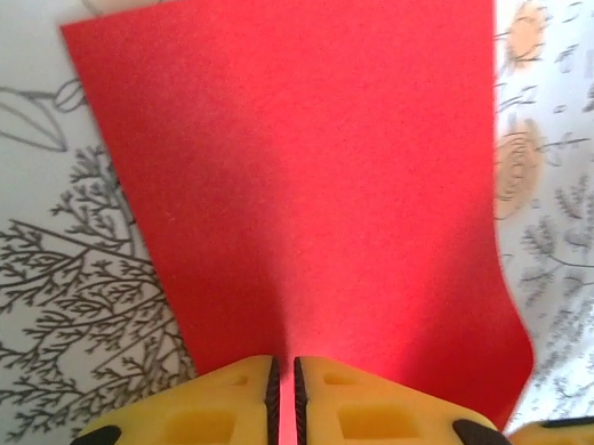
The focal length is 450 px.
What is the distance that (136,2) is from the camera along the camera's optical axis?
0.062m

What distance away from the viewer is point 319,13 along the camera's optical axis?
3.07 inches

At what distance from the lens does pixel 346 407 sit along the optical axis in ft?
0.233

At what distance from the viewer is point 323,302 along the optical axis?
9.8cm

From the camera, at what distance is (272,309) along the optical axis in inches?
3.53

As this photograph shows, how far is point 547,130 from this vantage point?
0.138 metres

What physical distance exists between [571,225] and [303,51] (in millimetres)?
136

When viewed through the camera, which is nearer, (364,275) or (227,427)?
(227,427)

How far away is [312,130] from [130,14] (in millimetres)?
37

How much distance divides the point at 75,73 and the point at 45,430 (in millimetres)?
57

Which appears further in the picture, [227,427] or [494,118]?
[494,118]

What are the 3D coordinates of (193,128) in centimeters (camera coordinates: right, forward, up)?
(-1.7, 7.1, 1.5)

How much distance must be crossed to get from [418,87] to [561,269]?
0.372ft

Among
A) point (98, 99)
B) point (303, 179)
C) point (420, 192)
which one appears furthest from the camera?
point (420, 192)

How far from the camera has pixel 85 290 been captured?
0.069m

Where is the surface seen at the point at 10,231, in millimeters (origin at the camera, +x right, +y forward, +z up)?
(-40, 61, -1)

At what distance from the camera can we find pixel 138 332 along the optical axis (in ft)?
0.251

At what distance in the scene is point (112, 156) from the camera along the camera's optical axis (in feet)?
0.214

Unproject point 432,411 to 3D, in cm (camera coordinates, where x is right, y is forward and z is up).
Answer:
(2.0, 6.8, -2.8)

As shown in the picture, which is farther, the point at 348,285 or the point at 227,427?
the point at 348,285

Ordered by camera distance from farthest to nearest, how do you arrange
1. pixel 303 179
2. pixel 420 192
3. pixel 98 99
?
pixel 420 192 > pixel 303 179 > pixel 98 99

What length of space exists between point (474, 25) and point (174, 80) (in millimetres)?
74
